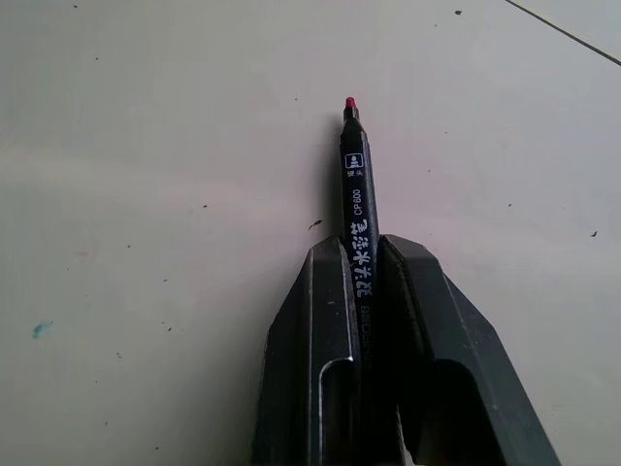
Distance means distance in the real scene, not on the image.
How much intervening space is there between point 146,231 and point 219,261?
0.023 m

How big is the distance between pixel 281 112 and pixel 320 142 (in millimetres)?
17

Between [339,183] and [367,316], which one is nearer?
[367,316]

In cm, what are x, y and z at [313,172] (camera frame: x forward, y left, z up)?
(11.6, -0.3, 1.8)

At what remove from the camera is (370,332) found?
0.262 feet

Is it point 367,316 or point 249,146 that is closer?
point 367,316

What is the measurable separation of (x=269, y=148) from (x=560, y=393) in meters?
0.100

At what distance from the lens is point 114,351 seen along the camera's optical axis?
8.9 centimetres

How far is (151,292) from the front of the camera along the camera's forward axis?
9.6cm

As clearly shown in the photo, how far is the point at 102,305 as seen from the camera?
94 mm

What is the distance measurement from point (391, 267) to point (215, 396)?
0.156ft

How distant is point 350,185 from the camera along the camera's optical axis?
0.328 feet

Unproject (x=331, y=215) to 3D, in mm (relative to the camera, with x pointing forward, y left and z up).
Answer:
(110, -7, 5)

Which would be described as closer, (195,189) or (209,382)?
(209,382)

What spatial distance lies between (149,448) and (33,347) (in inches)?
1.50

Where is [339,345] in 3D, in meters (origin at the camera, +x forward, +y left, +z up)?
(0.060, -0.005, -0.018)

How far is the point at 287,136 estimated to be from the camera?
121 mm

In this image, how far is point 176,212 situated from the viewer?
0.107 metres

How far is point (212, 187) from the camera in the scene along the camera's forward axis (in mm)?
111

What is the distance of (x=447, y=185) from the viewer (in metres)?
0.116
